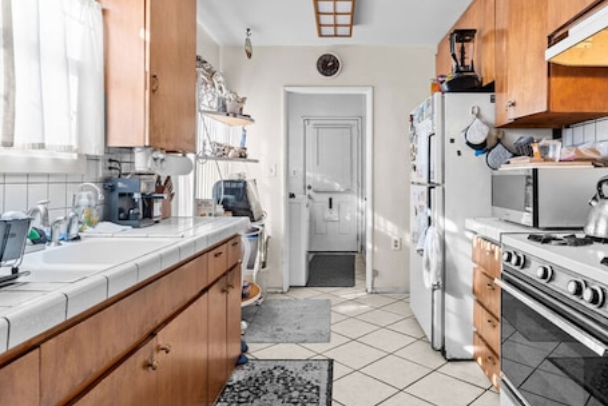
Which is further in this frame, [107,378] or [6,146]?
[6,146]

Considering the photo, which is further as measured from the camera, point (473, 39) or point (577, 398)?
point (473, 39)

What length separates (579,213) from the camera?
192cm

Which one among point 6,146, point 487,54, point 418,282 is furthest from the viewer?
point 418,282

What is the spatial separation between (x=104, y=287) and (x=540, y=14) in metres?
2.07

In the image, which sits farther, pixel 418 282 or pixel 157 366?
pixel 418 282

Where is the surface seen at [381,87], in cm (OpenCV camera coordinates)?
(74, -110, 401)

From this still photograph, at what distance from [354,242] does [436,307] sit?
3455 mm

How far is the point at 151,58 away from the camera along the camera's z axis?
205cm

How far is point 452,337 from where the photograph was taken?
2.67 m

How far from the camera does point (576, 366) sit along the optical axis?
4.04 feet

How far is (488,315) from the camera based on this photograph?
84.8 inches

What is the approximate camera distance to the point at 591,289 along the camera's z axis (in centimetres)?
113

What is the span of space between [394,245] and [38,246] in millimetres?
3091

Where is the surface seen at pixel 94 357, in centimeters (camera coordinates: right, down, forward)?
(-50, 37, 112)

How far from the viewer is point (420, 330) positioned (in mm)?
3168

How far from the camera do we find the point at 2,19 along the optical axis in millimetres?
1412

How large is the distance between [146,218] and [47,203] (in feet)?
2.31

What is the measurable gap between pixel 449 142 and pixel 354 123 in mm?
3416

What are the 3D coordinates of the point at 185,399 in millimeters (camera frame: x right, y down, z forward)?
(-441, 737, 1745)

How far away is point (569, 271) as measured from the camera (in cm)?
125

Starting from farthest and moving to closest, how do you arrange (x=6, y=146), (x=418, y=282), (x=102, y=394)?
(x=418, y=282), (x=6, y=146), (x=102, y=394)

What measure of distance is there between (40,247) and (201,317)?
0.67 metres
